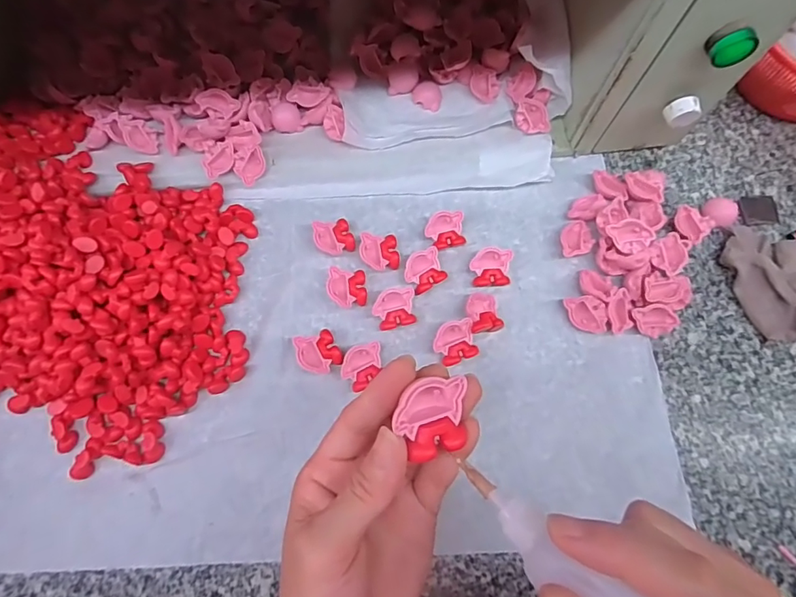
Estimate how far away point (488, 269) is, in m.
0.401
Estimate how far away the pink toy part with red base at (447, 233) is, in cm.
42.3
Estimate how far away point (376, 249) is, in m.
0.409
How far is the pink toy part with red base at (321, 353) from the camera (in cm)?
38.5
